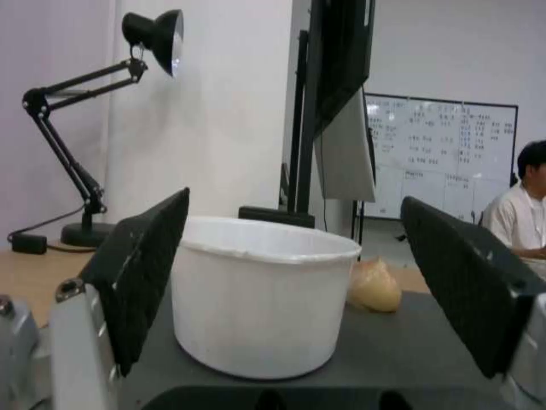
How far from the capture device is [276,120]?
85.1cm

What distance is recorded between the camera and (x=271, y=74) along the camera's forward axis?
84.9cm

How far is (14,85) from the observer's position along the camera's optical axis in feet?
2.658

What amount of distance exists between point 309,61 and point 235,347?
88.1 centimetres

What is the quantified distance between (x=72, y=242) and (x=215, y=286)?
1.809ft

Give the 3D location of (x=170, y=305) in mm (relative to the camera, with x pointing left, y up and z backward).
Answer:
(143, -106, -384)

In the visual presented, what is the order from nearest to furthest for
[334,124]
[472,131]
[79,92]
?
[79,92] → [334,124] → [472,131]

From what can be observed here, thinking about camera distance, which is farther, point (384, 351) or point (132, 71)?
point (132, 71)

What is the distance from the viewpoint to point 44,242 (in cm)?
53.0

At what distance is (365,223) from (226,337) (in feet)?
9.544

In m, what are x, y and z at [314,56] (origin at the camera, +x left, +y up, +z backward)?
(-0.146, 0.389, -0.966)

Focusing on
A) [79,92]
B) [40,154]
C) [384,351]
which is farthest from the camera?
[40,154]

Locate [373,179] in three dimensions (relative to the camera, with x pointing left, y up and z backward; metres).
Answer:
(-0.703, 0.132, -1.908)

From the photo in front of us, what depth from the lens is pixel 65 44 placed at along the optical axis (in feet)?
2.665

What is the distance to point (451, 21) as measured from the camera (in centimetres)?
286.5

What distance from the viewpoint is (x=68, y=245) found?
613 millimetres

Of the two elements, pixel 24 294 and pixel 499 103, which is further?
pixel 499 103

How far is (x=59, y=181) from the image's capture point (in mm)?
813

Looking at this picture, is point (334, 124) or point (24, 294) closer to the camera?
point (24, 294)

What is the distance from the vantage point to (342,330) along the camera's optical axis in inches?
14.57

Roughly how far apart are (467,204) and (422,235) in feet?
11.206

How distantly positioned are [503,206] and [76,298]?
236.8 centimetres

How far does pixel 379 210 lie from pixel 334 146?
1.150m
